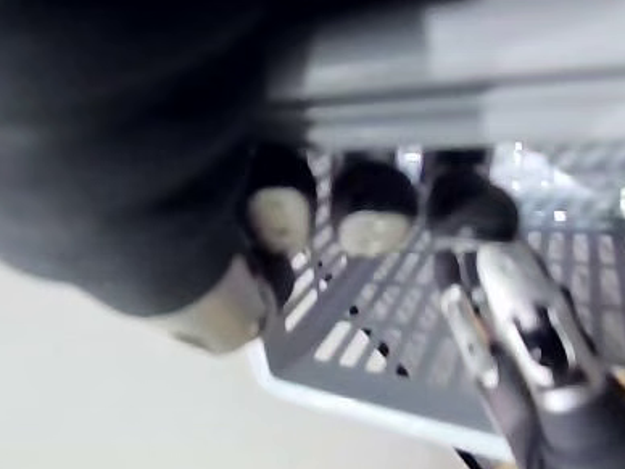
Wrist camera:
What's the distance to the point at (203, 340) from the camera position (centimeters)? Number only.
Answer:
9.3
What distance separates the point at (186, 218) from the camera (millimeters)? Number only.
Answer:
66
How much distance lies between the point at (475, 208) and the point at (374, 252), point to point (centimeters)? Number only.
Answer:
2.4
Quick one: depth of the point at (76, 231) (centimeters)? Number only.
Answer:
5.8
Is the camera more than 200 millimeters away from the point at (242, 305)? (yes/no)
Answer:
No.
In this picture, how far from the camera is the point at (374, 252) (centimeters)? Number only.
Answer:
10.1
